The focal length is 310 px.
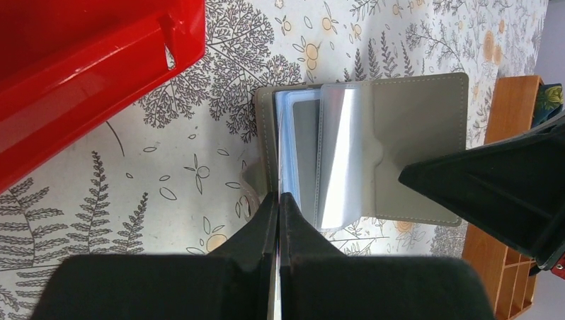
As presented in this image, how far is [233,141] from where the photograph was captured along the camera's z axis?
16.9cm

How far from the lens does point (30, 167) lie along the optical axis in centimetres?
9.0

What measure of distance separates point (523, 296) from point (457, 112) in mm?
489

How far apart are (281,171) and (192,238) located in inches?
2.40

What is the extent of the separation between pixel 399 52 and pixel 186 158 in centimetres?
20.8

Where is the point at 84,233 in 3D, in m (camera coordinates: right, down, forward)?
(-0.084, 0.031, 0.128)

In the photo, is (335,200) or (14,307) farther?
(335,200)

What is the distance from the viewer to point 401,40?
0.863ft

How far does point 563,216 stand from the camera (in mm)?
148

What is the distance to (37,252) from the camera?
119 mm

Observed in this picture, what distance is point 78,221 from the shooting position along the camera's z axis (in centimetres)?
12.6

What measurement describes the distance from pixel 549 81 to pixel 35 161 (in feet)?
2.566

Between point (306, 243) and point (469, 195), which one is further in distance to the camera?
point (469, 195)

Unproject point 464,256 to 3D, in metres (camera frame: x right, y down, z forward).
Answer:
(0.255, 0.136, 0.422)

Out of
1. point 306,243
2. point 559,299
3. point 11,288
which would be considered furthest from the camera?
point 559,299

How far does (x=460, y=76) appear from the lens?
7.38 inches

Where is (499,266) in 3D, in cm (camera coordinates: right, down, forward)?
(28.2, 13.9, 38.9)

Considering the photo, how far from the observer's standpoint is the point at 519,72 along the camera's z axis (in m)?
0.499

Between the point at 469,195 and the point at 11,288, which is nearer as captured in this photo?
the point at 11,288

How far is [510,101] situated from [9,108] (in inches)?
20.29

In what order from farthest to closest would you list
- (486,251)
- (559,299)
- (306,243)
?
(559,299), (486,251), (306,243)

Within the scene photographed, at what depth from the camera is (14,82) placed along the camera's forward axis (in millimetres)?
78

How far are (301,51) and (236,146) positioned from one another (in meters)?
0.076
